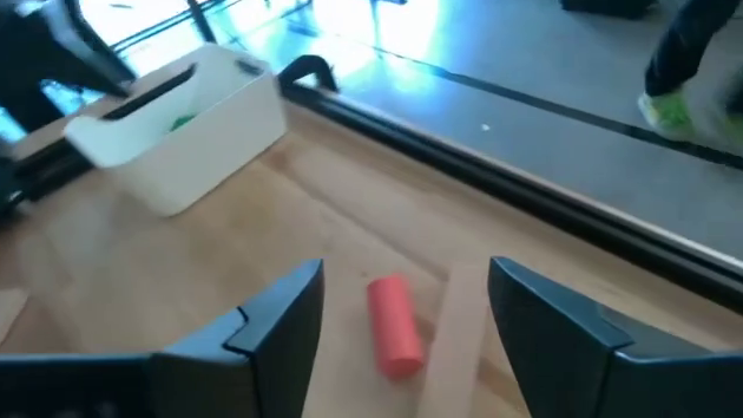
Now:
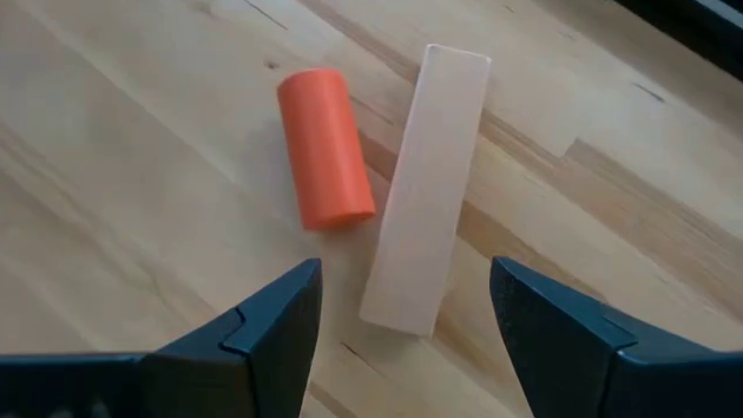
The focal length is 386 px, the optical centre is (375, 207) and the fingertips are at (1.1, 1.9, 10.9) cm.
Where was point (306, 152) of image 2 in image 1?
[381, 321]
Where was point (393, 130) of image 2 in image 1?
[434, 311]
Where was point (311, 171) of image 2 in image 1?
[385, 332]
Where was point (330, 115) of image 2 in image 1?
[396, 299]
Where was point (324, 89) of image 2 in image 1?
[393, 285]
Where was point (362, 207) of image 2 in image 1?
[415, 355]
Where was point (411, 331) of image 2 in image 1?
out of view
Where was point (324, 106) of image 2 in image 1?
[393, 295]
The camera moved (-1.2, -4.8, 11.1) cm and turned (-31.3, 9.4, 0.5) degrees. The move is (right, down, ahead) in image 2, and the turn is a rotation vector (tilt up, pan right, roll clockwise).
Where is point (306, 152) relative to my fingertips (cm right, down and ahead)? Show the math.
Same point in image 1: (381, 321)
Lens distortion: small
Without the rotation = (381, 321) rotated by (31.3, -9.4, -0.5) degrees = (316, 104)
Shift in y = 104 - 152 = -48 px
Pixels from centre = 104 - 207 = -103 px
Depth = (focal length * move down - pixels from centre * move ahead) / shift = (386 * (-4.8) - (-103) * 11.1) / (-48) = (-1852.8 - (-1143.3)) / (-48) = -709.5 / (-48) = 14.8 cm
Right of the camera = (x - centre x) * depth / focal length = (306 - 375) * 14.8 / 386 = -2.6 cm
Down from the camera = (y - centre y) * depth / focal length = (152 - 207) * 14.8 / 386 = -2.1 cm
From the fingertips = (right, down, depth) - fingertips = (-2.6, -2.1, 14.8) - (1.1, 1.9, 10.9) = (-3.7, -4.0, 3.9) cm
Would the fingertips close on that exact spot? no
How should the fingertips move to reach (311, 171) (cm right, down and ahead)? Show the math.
Same point in image 1: (385, 332)
Lens distortion: small
Without the rotation = (385, 332) rotated by (31.3, -9.4, -0.5) degrees = (320, 115)
Shift in y = 115 - 171 = -56 px
Pixels from centre = 115 - 207 = -92 px
Depth = (focal length * move down - pixels from centre * move ahead) / shift = (386 * (-4.8) - (-92) * 11.1) / (-56) = (-1852.8 - (-1021.2)) / (-56) = -831.6 / (-56) = 14.8 cm
Right of the camera = (x - centre x) * depth / focal length = (311 - 375) * 14.8 / 386 = -2.5 cm
Down from the camera = (y - centre y) * depth / focal length = (171 - 207) * 14.8 / 386 = -1.4 cm
From the fingertips = (right, down, depth) - fingertips = (-2.5, -1.4, 14.8) - (1.1, 1.9, 10.9) = (-3.6, -3.3, 3.9) cm
Would the fingertips close on that exact spot? no
